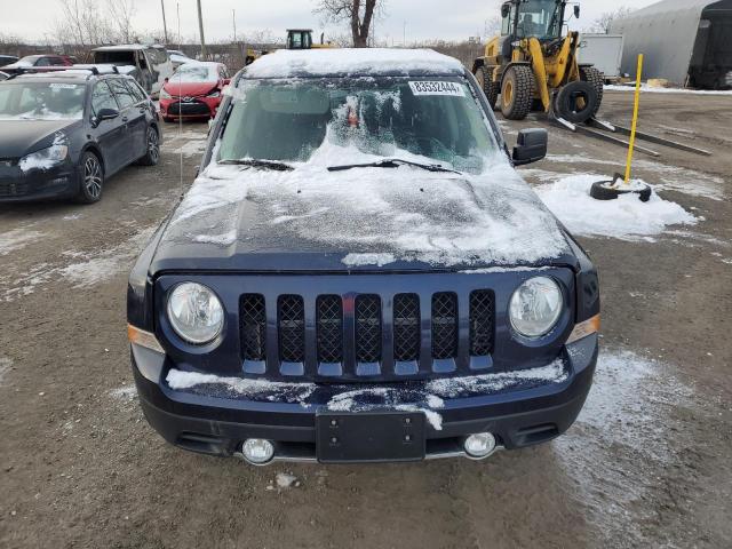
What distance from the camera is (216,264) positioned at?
204cm

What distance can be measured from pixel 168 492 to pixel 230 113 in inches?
87.8

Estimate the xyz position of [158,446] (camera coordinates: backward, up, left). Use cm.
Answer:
(-279, -88, 106)

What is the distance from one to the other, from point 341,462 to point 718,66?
3184 cm

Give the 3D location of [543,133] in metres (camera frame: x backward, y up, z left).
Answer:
(-3.71, 0.96, -1.21)

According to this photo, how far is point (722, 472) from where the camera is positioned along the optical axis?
2.59 meters

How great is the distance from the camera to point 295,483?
8.31 feet

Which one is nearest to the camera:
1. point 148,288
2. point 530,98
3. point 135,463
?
point 148,288

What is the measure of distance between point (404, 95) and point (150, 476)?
258cm

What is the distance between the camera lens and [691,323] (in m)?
4.10

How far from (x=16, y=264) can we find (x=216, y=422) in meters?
4.43

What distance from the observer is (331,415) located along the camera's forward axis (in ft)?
6.35

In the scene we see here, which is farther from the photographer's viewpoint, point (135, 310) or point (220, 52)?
point (220, 52)

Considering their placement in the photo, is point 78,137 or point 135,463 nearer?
point 135,463

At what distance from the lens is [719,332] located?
13.0 ft

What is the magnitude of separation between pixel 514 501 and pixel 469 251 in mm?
1187

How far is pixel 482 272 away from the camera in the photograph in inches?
80.0

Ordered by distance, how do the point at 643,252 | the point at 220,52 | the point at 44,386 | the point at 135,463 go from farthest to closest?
the point at 220,52 > the point at 643,252 > the point at 44,386 > the point at 135,463

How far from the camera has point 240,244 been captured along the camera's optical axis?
7.02ft

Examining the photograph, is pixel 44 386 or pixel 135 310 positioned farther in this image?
pixel 44 386

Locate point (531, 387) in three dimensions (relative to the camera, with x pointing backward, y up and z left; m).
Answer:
(-2.05, -0.42, -0.62)

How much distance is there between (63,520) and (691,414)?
10.5 feet

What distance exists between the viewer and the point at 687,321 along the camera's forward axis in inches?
162
